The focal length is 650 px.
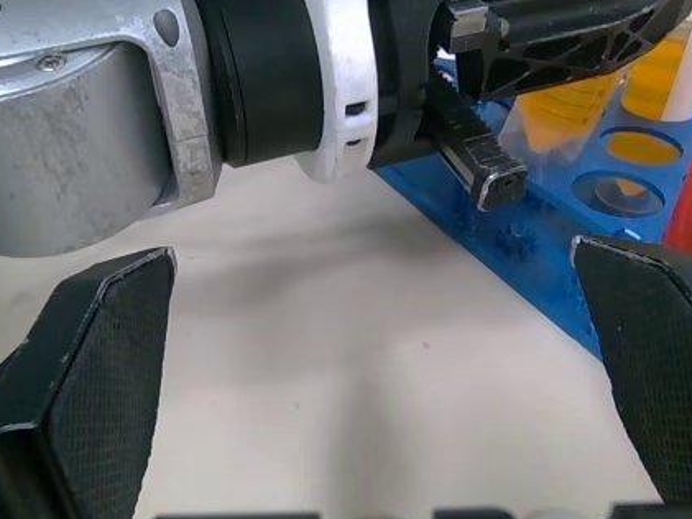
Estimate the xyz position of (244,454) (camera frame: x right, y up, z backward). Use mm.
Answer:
(-28, -54, -178)

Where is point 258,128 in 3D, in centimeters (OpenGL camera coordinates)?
(-1.9, 2.9, -14.2)

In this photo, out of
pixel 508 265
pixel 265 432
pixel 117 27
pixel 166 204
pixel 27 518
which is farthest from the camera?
pixel 508 265

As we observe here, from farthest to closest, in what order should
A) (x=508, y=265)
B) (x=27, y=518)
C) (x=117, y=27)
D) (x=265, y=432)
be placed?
(x=508, y=265) → (x=265, y=432) → (x=117, y=27) → (x=27, y=518)

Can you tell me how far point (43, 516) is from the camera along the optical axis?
2.47 inches

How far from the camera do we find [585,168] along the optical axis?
0.217 metres

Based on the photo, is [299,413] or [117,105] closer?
[117,105]

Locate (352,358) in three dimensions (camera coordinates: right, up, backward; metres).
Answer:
(0.002, -0.032, -0.206)

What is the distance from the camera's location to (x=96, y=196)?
0.427 ft

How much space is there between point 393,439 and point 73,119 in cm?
11.9

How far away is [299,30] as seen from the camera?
0.451 feet

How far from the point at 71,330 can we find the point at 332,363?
0.140 metres

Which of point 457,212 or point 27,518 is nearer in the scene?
point 27,518

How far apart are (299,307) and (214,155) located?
3.59 inches

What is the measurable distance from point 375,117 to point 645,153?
0.130 metres

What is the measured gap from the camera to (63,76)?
11.4 cm

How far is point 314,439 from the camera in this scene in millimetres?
182

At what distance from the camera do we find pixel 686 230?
0.175 m

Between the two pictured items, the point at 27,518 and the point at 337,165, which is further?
the point at 337,165

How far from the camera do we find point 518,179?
0.155 meters

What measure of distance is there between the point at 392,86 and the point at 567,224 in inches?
3.34

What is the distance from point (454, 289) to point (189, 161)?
12.2 cm

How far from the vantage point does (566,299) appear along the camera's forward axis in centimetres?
21.3
